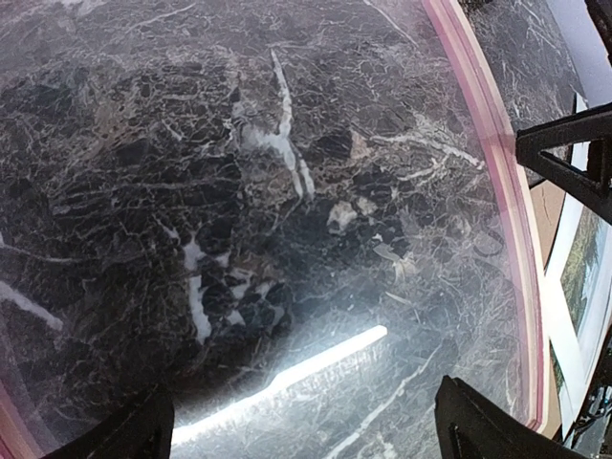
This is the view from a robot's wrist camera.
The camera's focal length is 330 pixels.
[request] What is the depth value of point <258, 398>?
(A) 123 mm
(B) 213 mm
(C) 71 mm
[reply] A
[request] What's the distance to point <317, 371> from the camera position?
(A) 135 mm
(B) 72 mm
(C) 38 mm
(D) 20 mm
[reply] A
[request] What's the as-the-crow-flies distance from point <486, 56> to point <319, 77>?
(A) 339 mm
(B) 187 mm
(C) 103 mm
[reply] B
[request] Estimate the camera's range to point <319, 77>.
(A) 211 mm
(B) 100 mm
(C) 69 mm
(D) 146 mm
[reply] D
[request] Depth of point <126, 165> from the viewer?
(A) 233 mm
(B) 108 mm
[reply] B
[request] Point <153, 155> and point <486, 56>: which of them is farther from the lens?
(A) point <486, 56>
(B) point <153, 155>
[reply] A
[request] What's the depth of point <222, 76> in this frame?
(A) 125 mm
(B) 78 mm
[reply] A
